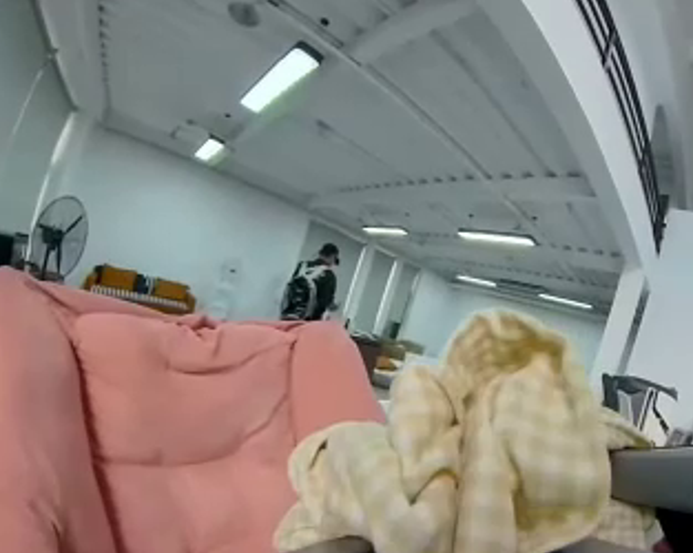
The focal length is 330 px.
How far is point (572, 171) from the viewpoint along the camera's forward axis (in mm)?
2609

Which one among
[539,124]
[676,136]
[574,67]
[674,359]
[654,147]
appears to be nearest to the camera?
[574,67]

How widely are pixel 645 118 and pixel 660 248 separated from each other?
6.071ft

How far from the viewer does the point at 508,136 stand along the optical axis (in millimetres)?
2634

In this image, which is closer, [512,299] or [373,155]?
[373,155]

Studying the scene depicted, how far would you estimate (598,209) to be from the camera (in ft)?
9.48

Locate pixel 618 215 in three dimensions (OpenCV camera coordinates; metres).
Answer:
(2.301, -0.679, 2.362)

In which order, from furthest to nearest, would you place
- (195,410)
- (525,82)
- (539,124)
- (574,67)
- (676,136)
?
(676,136) → (539,124) → (525,82) → (574,67) → (195,410)

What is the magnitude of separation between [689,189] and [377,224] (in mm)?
5885

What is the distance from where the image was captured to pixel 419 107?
2.82 metres

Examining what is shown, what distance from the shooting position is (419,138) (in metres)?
3.36

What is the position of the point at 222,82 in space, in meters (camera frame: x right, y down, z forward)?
(-1.339, -2.003, 3.496)

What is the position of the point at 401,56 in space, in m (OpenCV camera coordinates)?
(0.298, -1.576, 2.287)

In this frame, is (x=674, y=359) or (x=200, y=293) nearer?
(x=674, y=359)

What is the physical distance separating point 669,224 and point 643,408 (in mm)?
3077

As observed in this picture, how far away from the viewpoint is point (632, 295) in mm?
3031

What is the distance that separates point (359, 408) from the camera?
2.097ft

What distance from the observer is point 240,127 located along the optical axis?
4441 millimetres

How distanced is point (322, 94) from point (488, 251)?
12.074 feet

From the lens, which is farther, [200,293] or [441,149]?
[200,293]

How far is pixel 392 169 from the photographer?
14.332 feet

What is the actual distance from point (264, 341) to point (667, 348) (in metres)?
4.85

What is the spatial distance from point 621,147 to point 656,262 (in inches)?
107.22
